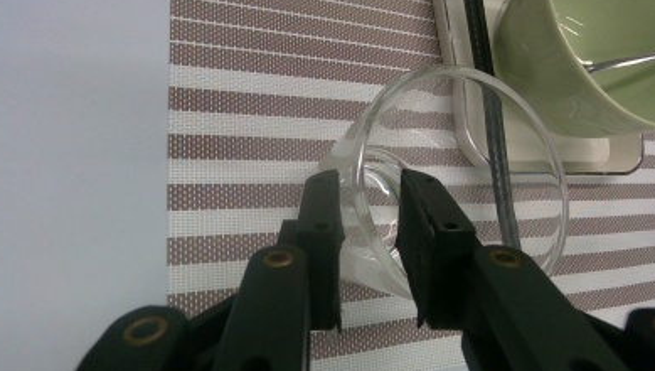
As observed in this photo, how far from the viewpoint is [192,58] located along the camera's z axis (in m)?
0.171

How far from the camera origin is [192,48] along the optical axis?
0.172 metres

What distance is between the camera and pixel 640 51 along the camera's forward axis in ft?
0.734

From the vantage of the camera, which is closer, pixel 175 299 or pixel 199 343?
pixel 199 343

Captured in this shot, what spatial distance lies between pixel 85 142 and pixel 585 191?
0.290m

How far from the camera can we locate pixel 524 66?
18.6 centimetres

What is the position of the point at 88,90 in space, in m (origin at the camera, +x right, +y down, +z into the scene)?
(-0.101, -0.040, 0.153)

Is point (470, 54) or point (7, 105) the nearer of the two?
point (7, 105)

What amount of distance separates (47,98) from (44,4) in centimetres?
4.4

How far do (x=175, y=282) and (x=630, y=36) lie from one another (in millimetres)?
296

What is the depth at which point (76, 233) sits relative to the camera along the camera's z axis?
14.1cm

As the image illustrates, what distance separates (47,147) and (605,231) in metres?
0.315

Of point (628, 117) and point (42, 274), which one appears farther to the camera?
point (628, 117)

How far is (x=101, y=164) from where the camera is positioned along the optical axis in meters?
0.149

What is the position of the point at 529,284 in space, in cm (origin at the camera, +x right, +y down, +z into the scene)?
(3.6, 1.8, 6.5)

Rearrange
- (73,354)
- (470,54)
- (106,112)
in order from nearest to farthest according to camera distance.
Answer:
(73,354) → (106,112) → (470,54)

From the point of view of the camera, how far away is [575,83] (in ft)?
0.545

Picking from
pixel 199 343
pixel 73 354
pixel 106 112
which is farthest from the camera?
pixel 106 112

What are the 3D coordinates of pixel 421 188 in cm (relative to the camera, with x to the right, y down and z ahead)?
(2.5, 0.1, 9.6)

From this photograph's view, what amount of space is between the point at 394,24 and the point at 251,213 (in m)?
0.142

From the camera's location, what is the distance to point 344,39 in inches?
7.96

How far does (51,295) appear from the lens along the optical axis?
0.134 m
